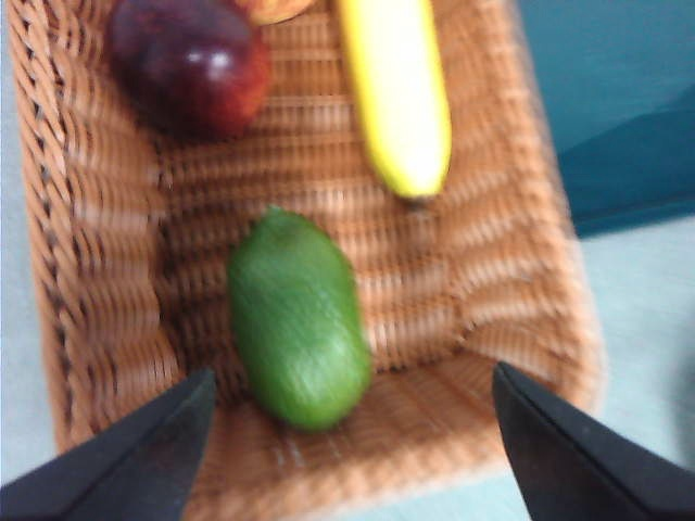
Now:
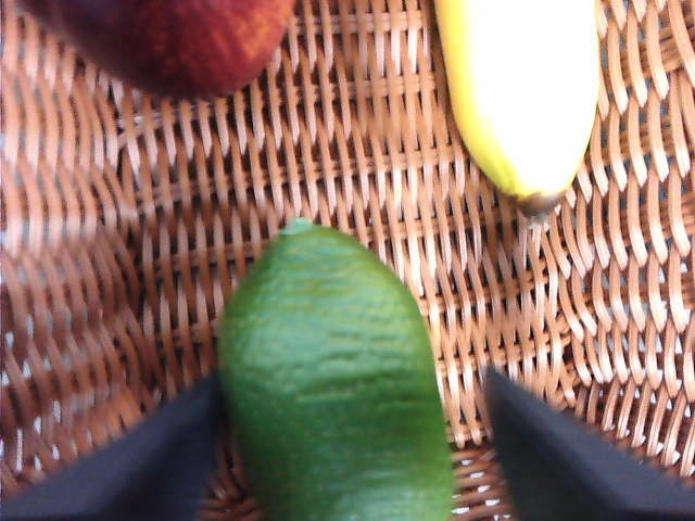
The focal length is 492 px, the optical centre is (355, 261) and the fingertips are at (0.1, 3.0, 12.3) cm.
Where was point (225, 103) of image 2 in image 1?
[226, 147]
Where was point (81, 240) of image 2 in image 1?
[138, 226]
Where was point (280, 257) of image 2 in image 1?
[266, 227]
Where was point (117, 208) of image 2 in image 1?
[158, 210]
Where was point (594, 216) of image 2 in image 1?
[461, 217]
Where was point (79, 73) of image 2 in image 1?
[139, 127]
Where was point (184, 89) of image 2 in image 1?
[206, 133]
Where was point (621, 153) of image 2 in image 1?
[471, 176]
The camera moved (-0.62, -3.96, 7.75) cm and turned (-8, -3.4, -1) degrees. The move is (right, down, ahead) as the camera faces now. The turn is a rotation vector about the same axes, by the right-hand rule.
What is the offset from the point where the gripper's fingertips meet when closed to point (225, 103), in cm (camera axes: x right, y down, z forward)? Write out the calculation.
Match in image 1: (226, 147)
Lens distortion: small
With the camera's turn undone = (226, 147) rotated by (8, 3.4, 1) degrees = (255, 72)
Shift in y = 72 − 103 = -31 px
Pixels from centre = 72 − 261 = -189 px
Depth = (focal length × move down − pixels from centre × move ahead) / shift = (492 × (-3.96) − (-189) × 7.75) / (-31) = (-1948.32 − (-1464.75)) / (-31) = -483.57 / (-31) = 15.6 cm
Right of the camera = (x − centre x) × depth / focal length = (225 − 355) × 15.6 / 492 = -4.1 cm
Down from the camera = (y − centre y) × depth / focal length = (103 − 261) × 15.6 / 492 = -5.0 cm
Offset = (right, down, depth) − fingertips = (-4.1, -5.0, 15.6) − (0.1, 3.0, 12.3) = (-4.2, -8.0, 3.3) cm
Between the fingers? no
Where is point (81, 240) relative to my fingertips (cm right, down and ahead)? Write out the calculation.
Match in image 1: (138, 226)
Lens distortion: small
With the camera's turn undone = (138, 226) rotated by (8, 3.4, 1) degrees = (169, 154)
Shift in x = 169 − 81 = 88 px
Pixels from centre = 169 − 355 = -186 px
Depth = (focal length × move right − pixels from centre × move ahead) / shift = (492 × (-0.62) − (-186) × 7.75) / 88 = (-305.04 − (-1441.5)) / 88 = 1136.46 / 88 = 12.9 cm
Right of the camera = (x − centre x) × depth / focal length = (81 − 355) × 12.9 / 492 = -7.2 cm
Down from the camera = (y − centre y) × depth / focal length = (240 − 261) × 12.9 / 492 = -0.6 cm
Offset = (right, down, depth) − fingertips = (-7.2, -0.6, 12.9) − (0.1, 3.0, 12.3) = (-7.3, -3.6, 0.6) cm
Between the fingers? no
